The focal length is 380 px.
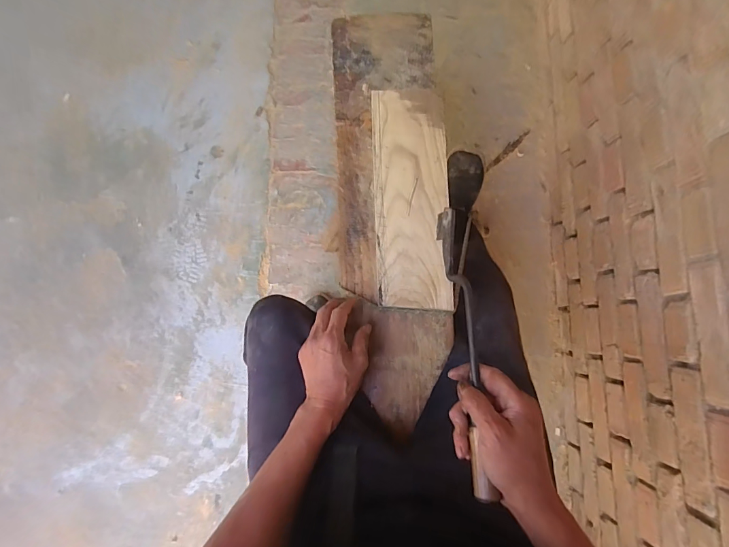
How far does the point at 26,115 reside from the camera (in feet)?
4.437

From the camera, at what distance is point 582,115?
3.264ft

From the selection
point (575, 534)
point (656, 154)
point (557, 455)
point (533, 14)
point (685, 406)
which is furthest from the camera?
point (533, 14)

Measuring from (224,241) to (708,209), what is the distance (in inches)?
44.70

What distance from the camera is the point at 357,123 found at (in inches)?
26.54

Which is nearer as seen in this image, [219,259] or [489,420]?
[489,420]

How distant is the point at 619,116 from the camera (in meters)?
0.866

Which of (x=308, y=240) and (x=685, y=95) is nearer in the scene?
(x=685, y=95)

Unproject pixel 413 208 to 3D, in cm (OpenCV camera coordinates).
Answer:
(7.7, -10.2, 60.4)

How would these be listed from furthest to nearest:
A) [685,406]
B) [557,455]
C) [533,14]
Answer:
[533,14] > [557,455] > [685,406]

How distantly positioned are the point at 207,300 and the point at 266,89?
707 mm

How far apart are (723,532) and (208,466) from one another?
1.098 metres

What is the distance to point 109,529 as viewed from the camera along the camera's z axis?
1.039 meters

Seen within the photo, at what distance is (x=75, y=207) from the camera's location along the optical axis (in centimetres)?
123.0

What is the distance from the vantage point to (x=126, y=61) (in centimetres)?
133.3

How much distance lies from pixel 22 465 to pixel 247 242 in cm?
91.4

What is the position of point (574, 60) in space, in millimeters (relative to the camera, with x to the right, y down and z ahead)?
(569, -574, 1035)

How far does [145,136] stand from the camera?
125.8 cm

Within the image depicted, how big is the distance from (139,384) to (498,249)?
1129mm

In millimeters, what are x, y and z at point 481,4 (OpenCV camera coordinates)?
(415, -952, 1355)

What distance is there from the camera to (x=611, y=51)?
0.895m

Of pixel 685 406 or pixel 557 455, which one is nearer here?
pixel 685 406

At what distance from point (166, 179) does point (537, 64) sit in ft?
4.170
